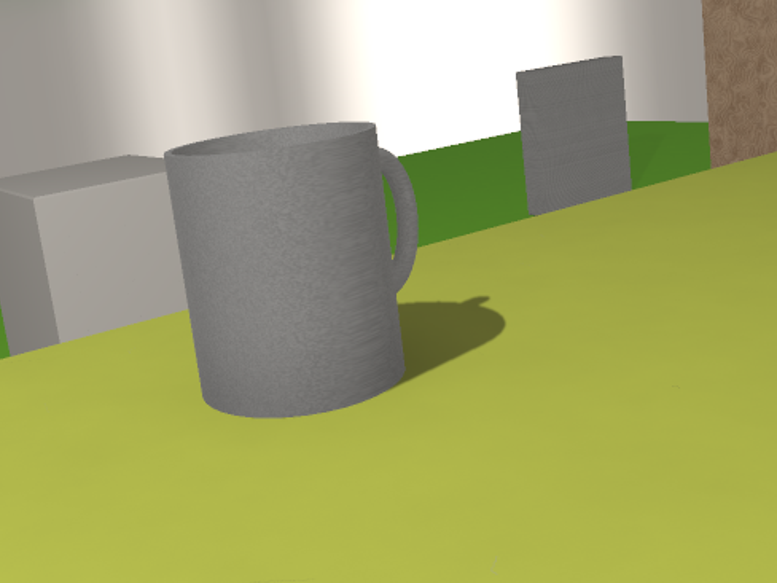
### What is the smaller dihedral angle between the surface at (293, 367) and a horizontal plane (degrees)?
Around 90°

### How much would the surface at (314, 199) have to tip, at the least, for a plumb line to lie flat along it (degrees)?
Around 0°

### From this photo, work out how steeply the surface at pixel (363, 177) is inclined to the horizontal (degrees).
Around 90°

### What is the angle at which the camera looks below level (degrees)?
Around 15°

